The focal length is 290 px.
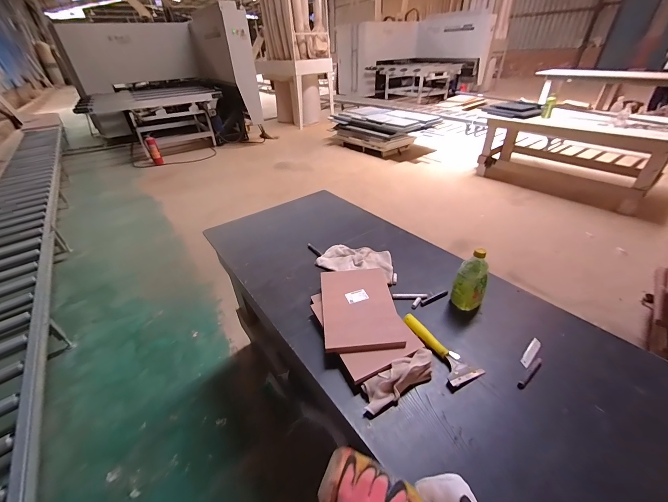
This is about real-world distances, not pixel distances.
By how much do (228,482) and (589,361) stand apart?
4.404 ft

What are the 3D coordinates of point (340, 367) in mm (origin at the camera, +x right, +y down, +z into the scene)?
(15, 286, 700)

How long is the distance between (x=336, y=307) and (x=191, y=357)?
132.1cm

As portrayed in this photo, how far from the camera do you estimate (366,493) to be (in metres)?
0.37

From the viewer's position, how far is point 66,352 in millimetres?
1701

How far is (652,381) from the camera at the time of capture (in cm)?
65.0

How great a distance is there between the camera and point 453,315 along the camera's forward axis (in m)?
0.85

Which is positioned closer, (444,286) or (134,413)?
(444,286)

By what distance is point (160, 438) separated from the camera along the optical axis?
132.6cm

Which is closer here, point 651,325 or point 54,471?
point 54,471

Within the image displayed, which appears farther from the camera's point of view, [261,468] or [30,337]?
[30,337]

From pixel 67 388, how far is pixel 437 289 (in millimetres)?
1924

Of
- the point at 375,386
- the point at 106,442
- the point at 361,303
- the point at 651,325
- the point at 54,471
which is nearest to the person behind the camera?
the point at 375,386

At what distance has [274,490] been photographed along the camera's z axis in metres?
1.14

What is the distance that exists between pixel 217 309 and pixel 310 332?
4.563 ft

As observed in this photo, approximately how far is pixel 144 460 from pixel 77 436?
34.8cm

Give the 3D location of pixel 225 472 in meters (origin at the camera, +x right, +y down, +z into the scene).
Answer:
(-0.455, 0.928, 1.198)

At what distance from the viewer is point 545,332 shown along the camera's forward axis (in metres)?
0.77

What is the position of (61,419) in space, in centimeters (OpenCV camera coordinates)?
(-129.2, 79.7, 135.3)

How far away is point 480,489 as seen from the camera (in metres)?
0.51

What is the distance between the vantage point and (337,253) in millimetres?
1096

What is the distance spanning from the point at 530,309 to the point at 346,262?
58.2 centimetres

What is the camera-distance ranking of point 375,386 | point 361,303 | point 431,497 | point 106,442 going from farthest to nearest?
point 106,442 > point 361,303 > point 375,386 > point 431,497
